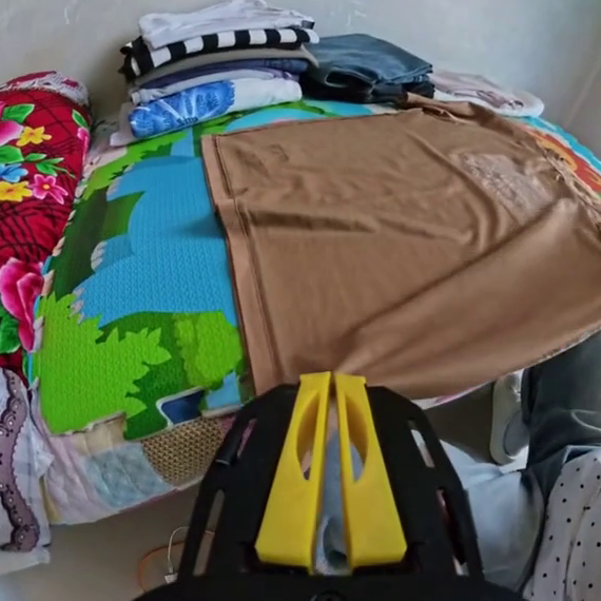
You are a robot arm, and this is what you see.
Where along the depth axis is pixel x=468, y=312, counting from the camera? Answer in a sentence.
Measured from the camera, pixel x=468, y=312 is 33.3 centimeters away.
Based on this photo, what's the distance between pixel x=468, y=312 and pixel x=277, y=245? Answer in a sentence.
Measured in 3D, the distance from pixel x=468, y=312 to pixel x=277, y=245 is 25.6 centimeters.
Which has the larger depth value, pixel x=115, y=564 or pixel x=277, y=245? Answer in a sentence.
Comparing pixel x=115, y=564 with pixel x=277, y=245, the object at greater depth is pixel x=115, y=564.
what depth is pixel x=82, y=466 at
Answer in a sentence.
The camera sees pixel x=82, y=466 at a depth of 24.9 centimeters.
